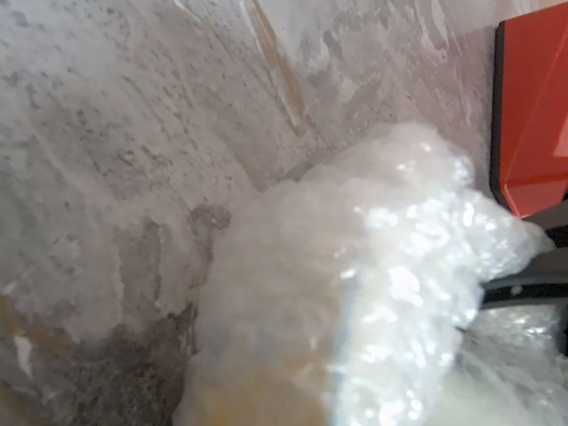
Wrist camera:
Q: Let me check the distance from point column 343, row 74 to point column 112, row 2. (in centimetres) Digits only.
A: 10.5
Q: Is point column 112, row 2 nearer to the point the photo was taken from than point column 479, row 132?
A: yes
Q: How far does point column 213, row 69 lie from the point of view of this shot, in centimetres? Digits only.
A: 13.7
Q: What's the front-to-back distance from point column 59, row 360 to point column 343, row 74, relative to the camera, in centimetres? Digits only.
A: 10.4
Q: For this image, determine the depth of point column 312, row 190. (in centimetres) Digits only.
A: 9.3
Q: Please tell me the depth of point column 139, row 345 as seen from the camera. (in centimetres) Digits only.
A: 10.9
